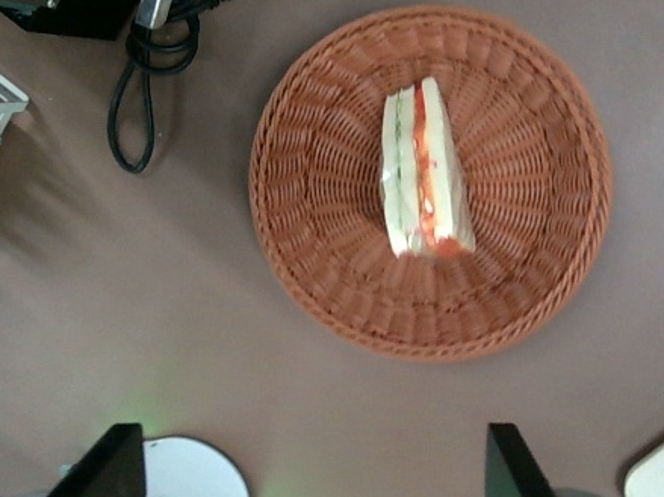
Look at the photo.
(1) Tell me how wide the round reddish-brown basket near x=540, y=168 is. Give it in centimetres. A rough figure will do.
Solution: 29 centimetres
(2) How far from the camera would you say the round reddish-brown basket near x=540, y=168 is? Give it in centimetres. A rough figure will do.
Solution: 50 centimetres
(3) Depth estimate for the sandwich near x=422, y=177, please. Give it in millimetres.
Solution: 430 millimetres
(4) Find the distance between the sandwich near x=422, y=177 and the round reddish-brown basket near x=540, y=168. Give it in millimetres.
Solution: 127 millimetres
